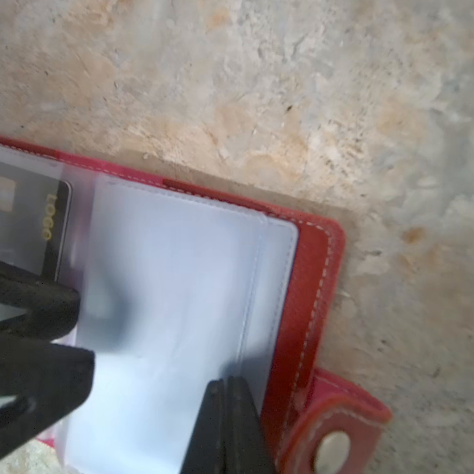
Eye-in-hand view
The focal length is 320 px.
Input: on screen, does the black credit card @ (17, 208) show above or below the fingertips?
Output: above
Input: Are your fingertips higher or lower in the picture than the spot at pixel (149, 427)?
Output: higher
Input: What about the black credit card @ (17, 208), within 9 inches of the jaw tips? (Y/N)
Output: Y
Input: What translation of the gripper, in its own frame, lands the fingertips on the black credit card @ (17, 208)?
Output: 3.1 inches to the left / 1.3 inches up / 2.1 inches forward
